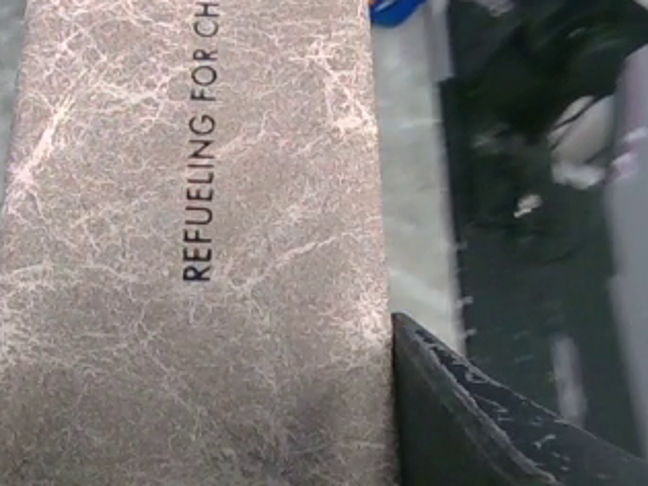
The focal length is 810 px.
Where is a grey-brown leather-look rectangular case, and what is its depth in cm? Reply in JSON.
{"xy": [186, 441], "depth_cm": 12.0}
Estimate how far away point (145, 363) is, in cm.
12.4
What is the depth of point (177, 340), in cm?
12.6
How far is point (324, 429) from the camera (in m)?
0.122
